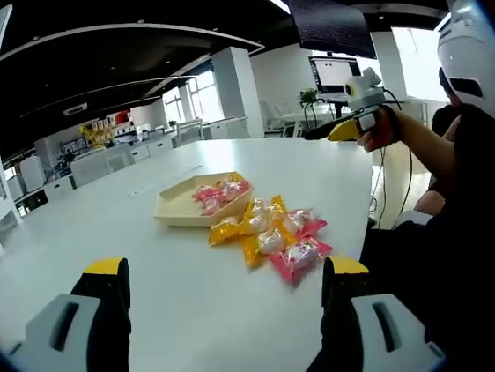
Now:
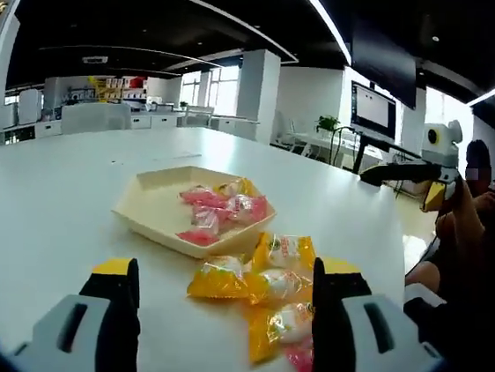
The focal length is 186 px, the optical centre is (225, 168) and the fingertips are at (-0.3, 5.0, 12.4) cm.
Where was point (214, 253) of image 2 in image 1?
[219, 218]
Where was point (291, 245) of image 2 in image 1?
[266, 202]
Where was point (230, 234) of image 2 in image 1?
[227, 205]
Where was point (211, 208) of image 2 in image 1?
[212, 196]
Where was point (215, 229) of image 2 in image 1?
[217, 207]
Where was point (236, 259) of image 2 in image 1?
[232, 218]
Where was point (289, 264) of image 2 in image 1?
[264, 212]
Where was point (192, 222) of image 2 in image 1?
[203, 208]
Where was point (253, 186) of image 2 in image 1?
[239, 175]
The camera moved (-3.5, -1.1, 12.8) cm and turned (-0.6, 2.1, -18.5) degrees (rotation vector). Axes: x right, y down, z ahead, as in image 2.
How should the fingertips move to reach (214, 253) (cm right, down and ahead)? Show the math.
In image 1: (219, 218)
Lens distortion: too large to triangulate
Depth by eye: about 16.2 cm
Right of the camera: about -1.0 cm
Down from the camera: about 7.9 cm
Offset = (right, down, depth) - fingertips = (-1.0, 7.9, 16.2) - (-0.3, 5.0, 12.4) = (-0.7, 2.9, 3.8) cm
Between the fingers? no
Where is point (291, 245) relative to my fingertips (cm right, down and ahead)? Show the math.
In image 1: (266, 202)
Lens distortion: too large to triangulate
Depth by eye: about 17.7 cm
Right of the camera: about 7.0 cm
Down from the camera: about 8.2 cm
Offset = (right, down, depth) - fingertips = (7.0, 8.2, 17.7) - (-0.3, 5.0, 12.4) = (7.3, 3.2, 5.3) cm
Between the fingers? no
